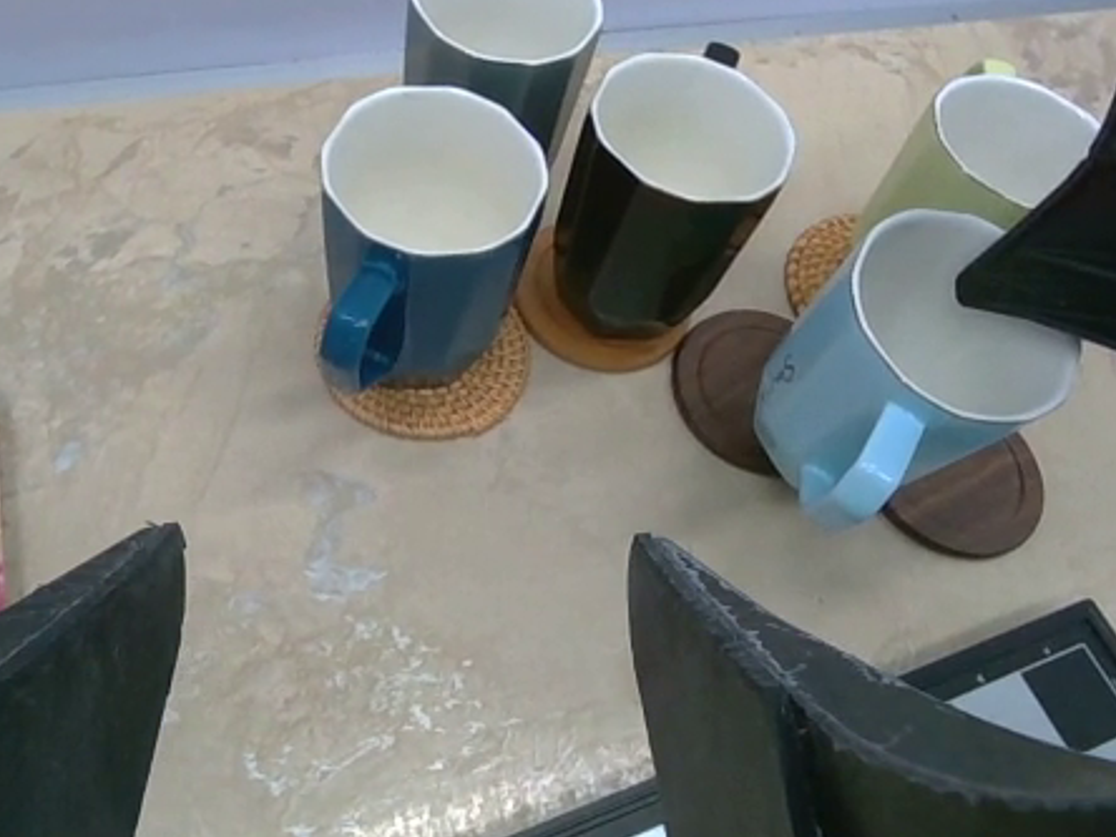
To reach the light blue cup at (891, 378) from the image centre, should the gripper move away from or towards the image's left edge? -> away from
Which half of the photo, left or right, would you crop off to get rid of the light blue cup at (891, 378)? -> right
